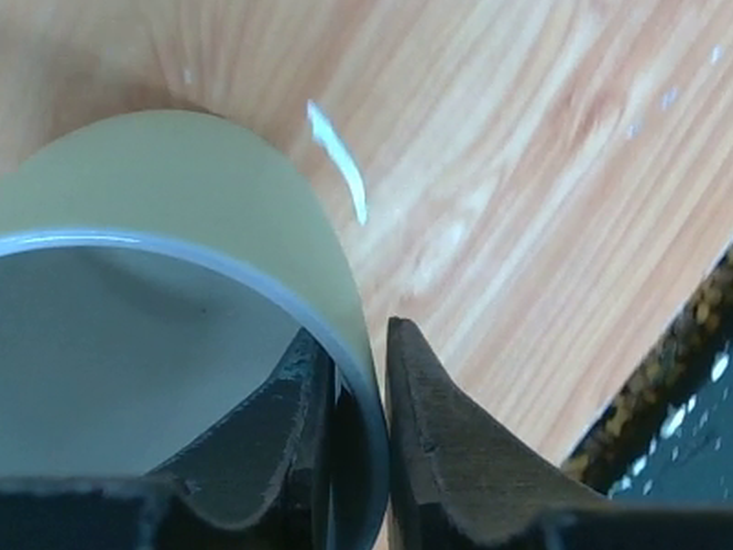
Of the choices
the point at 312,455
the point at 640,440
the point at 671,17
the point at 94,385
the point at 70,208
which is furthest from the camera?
the point at 640,440

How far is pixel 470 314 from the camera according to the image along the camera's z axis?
8.93 inches

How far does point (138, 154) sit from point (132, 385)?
6.1 cm

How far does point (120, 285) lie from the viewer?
189mm

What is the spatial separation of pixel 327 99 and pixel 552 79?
0.189 feet

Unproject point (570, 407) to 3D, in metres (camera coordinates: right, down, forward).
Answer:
(0.063, 0.041, 0.245)

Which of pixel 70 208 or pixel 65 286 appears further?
pixel 65 286

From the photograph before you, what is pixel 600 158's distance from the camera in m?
0.210

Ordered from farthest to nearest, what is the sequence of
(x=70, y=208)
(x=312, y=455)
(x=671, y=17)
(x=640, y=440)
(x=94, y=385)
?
(x=640, y=440), (x=671, y=17), (x=94, y=385), (x=70, y=208), (x=312, y=455)

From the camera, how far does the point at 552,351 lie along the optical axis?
235 mm

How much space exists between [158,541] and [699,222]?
215 mm

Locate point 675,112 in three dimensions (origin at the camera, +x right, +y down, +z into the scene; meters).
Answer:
(0.081, -0.043, 0.206)

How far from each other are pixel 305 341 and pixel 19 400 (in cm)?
6.8

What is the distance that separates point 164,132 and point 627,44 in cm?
11.7

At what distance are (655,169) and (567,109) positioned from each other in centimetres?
3.1

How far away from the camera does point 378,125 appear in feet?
0.656

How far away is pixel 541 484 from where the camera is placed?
76mm

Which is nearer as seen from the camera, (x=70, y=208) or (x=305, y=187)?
(x=70, y=208)

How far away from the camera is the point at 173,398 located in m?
0.182

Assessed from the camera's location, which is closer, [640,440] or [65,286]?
[65,286]

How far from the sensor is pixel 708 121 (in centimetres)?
20.9

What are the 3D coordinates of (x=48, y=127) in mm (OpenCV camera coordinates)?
(-78, -36, 192)

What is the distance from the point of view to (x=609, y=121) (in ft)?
0.675
